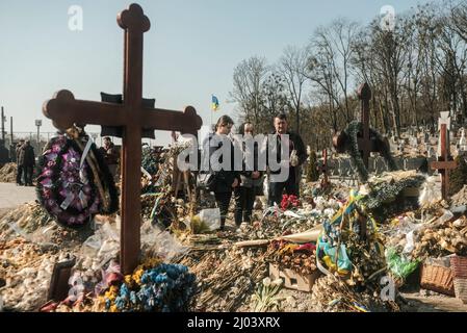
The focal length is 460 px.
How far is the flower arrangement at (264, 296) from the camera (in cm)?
377.9
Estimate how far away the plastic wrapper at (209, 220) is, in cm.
496.5
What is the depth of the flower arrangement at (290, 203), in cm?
550.4
